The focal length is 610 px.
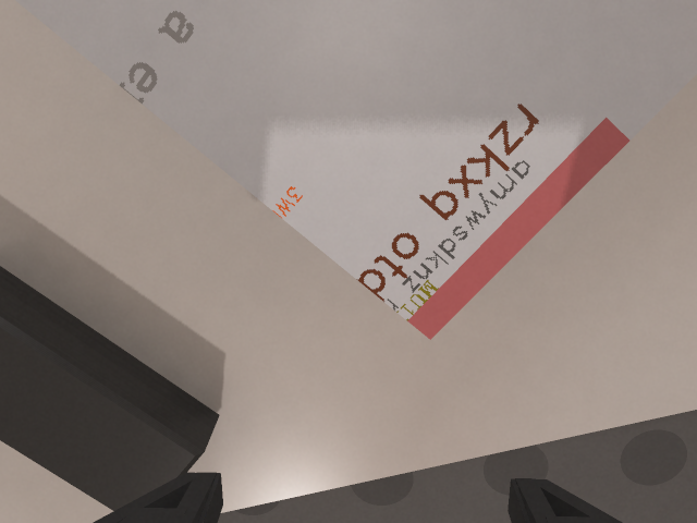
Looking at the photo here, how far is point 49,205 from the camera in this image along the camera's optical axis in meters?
0.118

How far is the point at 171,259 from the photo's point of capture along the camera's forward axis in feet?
0.398

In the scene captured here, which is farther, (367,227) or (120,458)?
(120,458)

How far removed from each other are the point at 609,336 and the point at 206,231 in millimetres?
84

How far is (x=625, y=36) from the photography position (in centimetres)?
8.1

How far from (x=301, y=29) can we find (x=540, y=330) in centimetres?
7.7

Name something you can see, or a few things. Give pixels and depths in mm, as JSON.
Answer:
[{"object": "block", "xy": [50, 385], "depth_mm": 113}]

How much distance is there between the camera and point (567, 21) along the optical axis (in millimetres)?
80

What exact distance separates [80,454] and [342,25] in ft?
0.308

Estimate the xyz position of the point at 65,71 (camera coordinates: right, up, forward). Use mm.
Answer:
(-52, 35, 110)

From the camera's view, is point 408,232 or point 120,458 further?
point 120,458

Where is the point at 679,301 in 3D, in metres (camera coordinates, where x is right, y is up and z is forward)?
(0.066, -0.008, 0.121)

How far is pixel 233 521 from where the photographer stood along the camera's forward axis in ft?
0.465

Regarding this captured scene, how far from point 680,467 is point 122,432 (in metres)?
0.119

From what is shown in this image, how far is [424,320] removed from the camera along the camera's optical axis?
9.4 cm

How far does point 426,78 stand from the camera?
0.272 ft

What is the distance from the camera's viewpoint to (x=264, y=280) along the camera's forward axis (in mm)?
122
